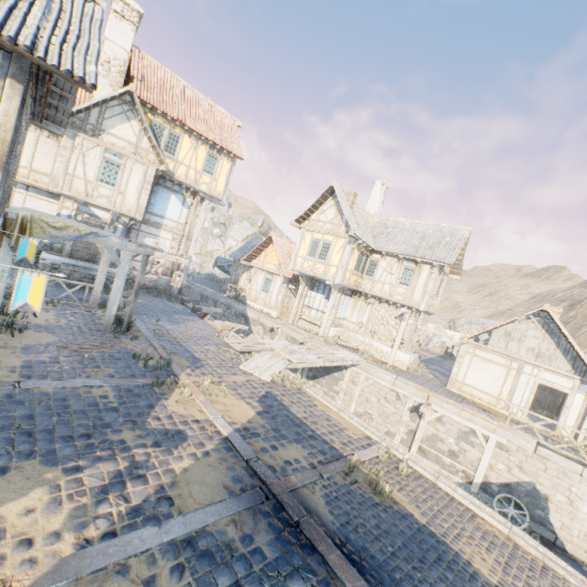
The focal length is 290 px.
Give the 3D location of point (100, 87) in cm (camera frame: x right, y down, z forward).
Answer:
(-1027, -1095, 1561)

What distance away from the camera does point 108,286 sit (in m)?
14.7

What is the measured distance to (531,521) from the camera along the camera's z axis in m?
11.9

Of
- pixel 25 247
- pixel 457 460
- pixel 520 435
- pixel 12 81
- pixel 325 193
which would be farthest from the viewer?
pixel 325 193

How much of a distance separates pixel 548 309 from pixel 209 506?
1730cm

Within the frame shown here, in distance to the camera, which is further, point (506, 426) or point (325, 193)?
point (325, 193)

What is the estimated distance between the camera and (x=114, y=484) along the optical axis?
4.23 metres

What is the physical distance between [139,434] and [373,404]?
1346cm

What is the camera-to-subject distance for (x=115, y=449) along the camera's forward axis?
4.87 metres

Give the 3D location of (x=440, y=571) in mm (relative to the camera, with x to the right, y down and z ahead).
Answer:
(2279, 4309, 4543)

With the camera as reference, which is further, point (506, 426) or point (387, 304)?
point (387, 304)

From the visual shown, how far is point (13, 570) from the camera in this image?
9.63ft

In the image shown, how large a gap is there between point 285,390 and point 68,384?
576 centimetres

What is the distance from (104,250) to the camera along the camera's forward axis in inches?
452

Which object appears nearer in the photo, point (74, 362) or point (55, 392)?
point (55, 392)

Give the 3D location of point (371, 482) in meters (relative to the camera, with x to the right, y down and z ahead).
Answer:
(1.60, 3.90, 6.05)

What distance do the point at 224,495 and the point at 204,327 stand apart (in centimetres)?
986

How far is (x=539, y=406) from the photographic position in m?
19.2

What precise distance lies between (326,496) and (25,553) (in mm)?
4249

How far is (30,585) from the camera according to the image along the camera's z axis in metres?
2.85

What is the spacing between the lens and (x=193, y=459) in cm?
520

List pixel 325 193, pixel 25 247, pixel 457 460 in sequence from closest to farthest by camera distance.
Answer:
pixel 25 247 → pixel 457 460 → pixel 325 193

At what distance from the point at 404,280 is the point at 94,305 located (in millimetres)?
16977
